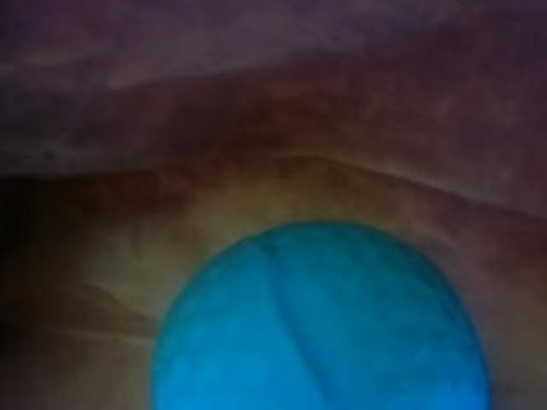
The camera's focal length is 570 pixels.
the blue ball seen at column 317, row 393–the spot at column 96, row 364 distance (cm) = 4.9
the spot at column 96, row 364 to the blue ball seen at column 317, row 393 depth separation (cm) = 3.6
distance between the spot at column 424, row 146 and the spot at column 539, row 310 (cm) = 3.2
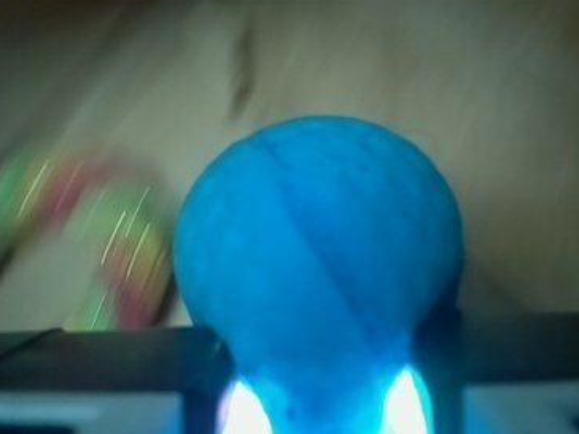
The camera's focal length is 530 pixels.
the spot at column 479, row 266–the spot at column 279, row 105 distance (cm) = 6.4
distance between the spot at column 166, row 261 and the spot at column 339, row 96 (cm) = 6.0
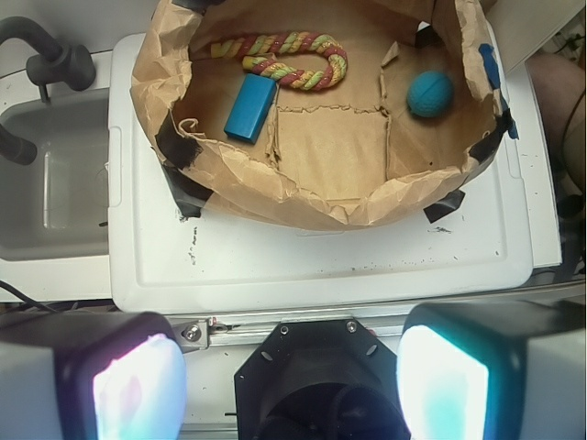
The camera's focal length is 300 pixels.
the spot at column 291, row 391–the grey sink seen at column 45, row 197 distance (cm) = 32.6
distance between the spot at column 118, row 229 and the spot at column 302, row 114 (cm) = 20.9
